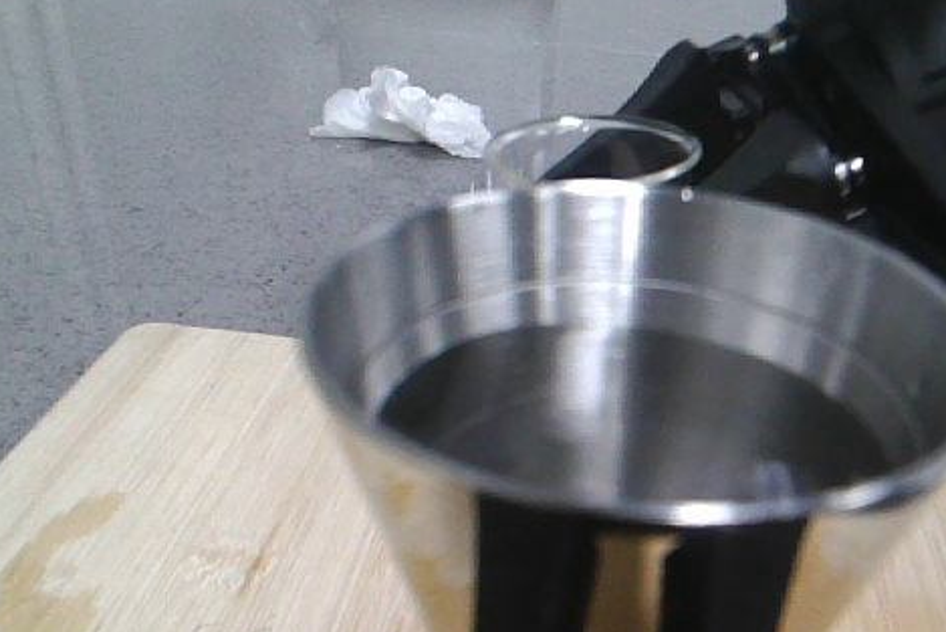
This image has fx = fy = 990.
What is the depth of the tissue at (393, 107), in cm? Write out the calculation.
Actual span ≈ 7.8 cm
Edges: (330, 98), (484, 120)
Span in pixels = sqrt((484 - 330)^2 + (120 - 98)^2) = 156 px
Depth = focal length * actual span / span in pixels = 990 * 7.8 / 156 = 49.5 cm
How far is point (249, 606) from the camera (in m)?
0.214
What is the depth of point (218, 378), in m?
0.285
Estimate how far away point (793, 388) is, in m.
0.087
